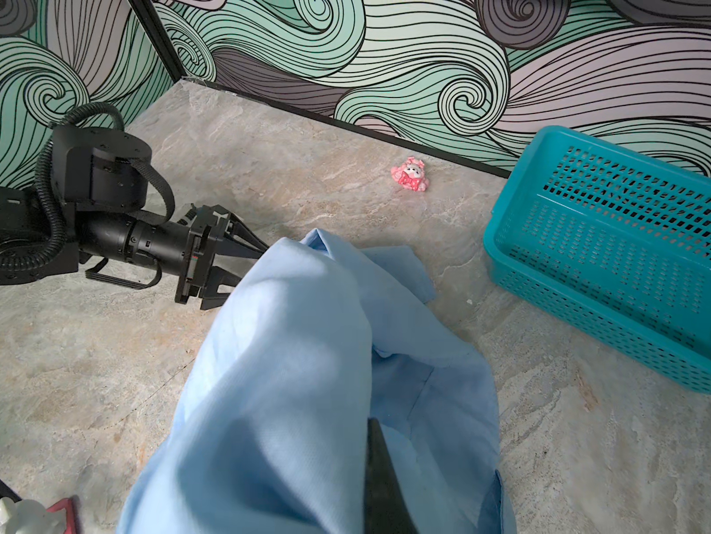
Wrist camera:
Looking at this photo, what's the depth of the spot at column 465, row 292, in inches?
Approximately 18.0 in.
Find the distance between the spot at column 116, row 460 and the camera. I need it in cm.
Estimated at 37.7 cm.
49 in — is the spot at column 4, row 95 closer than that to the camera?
yep
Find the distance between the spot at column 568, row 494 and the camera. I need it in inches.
It's 13.5 in away.
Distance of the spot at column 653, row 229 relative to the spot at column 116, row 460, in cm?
Around 81.6 cm, point to point.
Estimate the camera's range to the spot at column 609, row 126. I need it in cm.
Approximately 46.3 cm.
